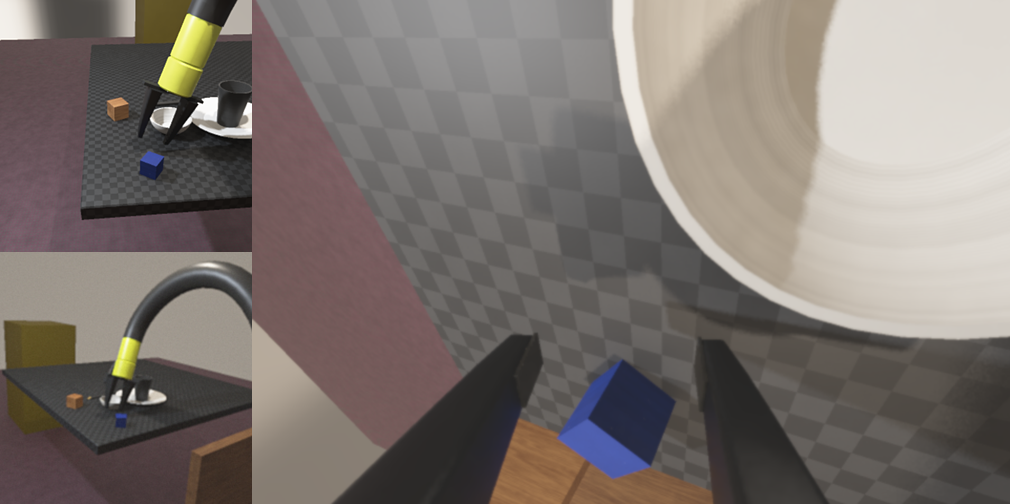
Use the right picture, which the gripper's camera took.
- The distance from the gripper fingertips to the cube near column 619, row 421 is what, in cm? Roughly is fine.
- 5 centimeters
